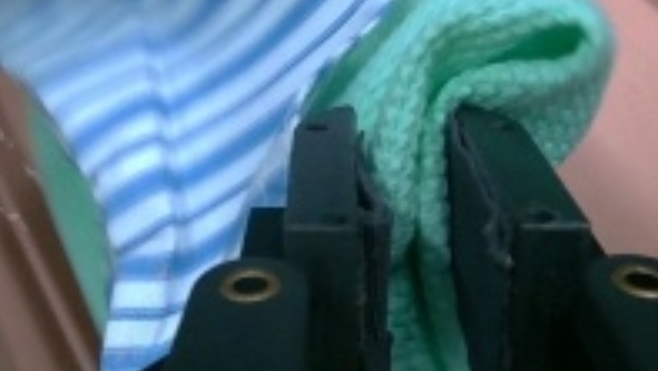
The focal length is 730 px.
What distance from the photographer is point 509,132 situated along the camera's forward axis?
91 millimetres

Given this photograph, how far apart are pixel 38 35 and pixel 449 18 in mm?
77

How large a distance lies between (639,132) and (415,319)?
15.9cm

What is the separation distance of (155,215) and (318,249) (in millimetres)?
43

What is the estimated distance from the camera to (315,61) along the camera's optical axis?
0.112 metres

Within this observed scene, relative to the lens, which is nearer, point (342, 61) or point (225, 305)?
point (225, 305)

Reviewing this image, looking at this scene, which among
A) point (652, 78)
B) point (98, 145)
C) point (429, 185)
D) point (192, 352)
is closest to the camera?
point (192, 352)

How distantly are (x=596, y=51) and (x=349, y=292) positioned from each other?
5.2 cm

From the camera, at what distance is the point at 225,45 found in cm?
12.5

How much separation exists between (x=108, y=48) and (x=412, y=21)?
57 millimetres

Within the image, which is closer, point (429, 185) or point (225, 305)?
point (225, 305)

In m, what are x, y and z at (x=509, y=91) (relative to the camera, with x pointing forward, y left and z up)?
(0.097, -0.024, 0.013)

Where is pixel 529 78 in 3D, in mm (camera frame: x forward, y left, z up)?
(97, -27, 15)

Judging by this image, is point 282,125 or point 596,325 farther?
point 282,125

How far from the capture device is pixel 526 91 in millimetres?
98

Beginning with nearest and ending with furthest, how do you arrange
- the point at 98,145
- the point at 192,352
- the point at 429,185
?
the point at 192,352, the point at 429,185, the point at 98,145

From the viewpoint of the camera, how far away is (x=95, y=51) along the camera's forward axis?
0.409ft

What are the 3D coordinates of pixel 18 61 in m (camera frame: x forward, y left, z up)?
(0.131, 0.056, 0.023)

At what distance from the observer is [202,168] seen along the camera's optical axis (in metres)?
0.112

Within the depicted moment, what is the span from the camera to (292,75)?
0.113 meters

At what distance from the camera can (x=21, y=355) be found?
7.73 inches

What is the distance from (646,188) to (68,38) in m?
0.168

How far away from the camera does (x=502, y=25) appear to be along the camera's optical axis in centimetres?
9.5
